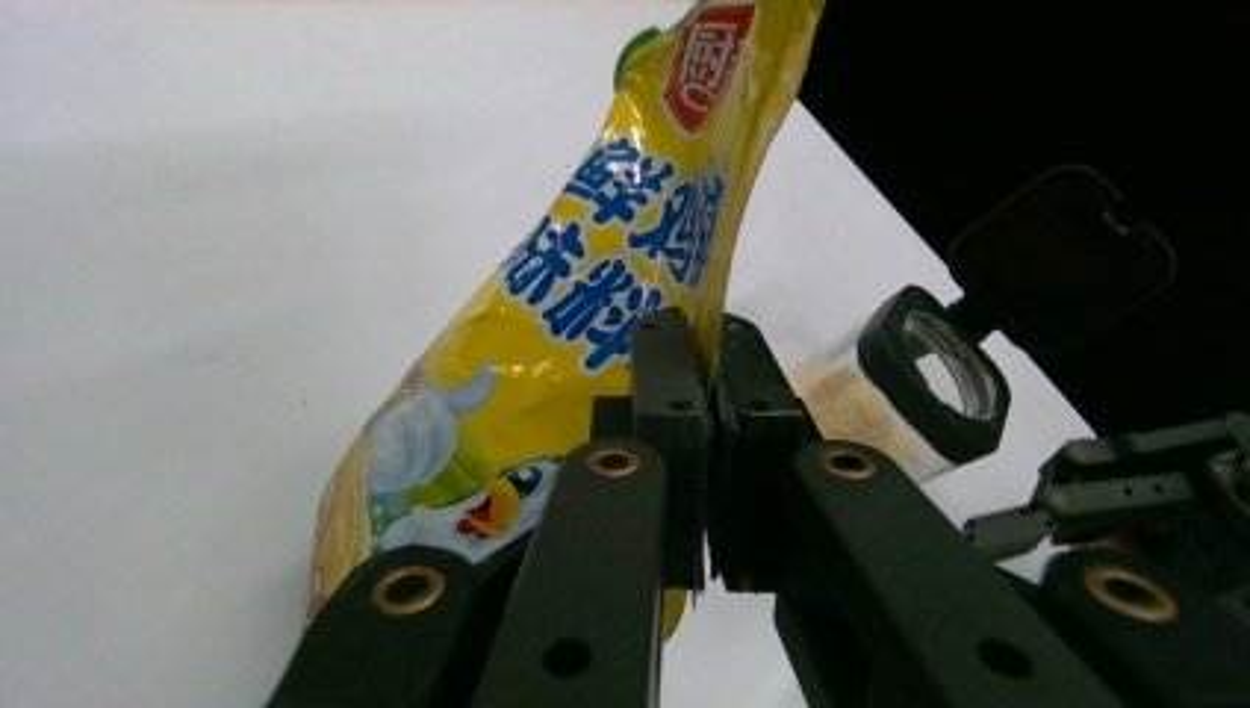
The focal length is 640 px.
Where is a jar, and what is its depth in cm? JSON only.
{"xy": [921, 387], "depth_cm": 26.5}
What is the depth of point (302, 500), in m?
0.199
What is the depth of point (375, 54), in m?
0.320
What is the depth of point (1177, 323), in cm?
106.3
